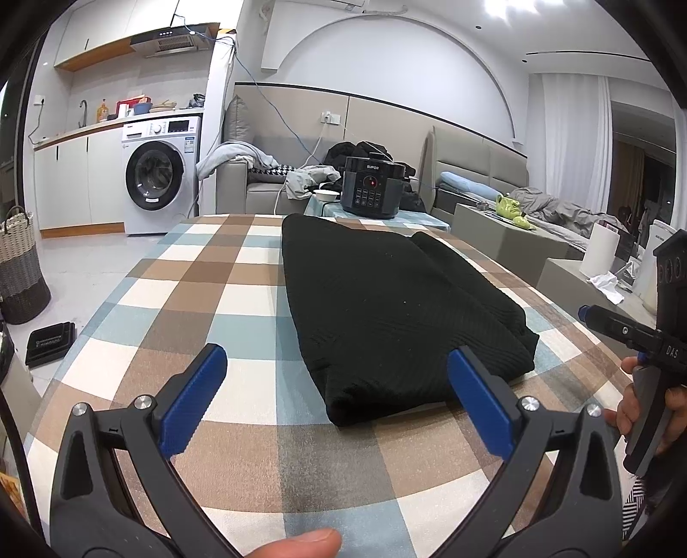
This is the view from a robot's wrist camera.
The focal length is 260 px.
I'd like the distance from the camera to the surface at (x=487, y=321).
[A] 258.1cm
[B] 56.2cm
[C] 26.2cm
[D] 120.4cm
C

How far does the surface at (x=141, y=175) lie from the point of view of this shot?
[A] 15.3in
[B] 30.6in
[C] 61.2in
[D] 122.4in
C

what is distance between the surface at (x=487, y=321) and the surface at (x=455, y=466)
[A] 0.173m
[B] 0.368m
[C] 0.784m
A

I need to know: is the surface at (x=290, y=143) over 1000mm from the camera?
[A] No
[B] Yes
B

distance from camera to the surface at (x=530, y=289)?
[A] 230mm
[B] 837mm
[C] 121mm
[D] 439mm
D

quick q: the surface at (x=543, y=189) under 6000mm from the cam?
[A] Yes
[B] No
A

